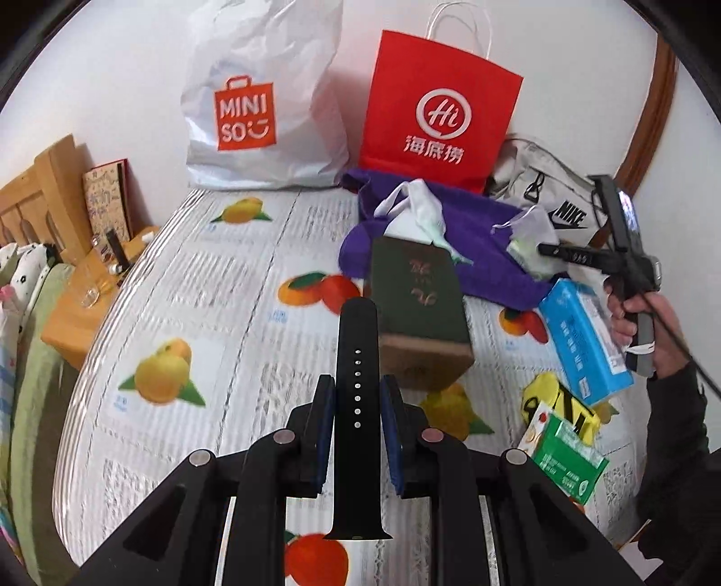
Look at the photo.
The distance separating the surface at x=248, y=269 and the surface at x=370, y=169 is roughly 27.1 centimetres.
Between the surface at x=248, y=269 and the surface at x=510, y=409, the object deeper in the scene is the surface at x=248, y=269.
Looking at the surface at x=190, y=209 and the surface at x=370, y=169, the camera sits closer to the surface at x=190, y=209.
